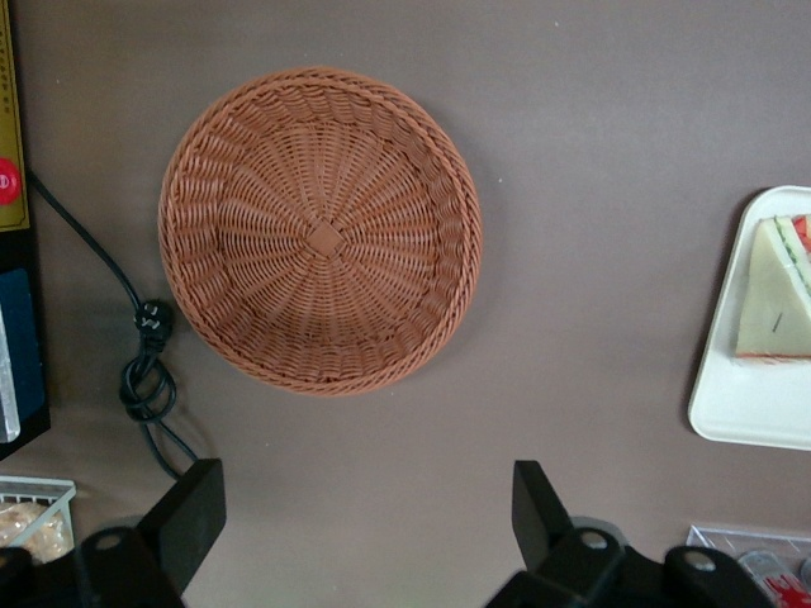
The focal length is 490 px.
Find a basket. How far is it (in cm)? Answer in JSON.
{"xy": [323, 228], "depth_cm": 47.1}
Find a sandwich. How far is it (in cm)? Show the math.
Position in the image: (776, 295)
Opposite edges: (772, 218), (772, 357)
Apparent span = 357 - 218 = 139 px
Actual span ~ 13.3 cm
Distance = focal length * actual span / apparent span = 490 * 13.3 / 139 = 46.9 cm
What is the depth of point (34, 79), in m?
0.465
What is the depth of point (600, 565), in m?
0.097
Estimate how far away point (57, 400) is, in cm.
55.8
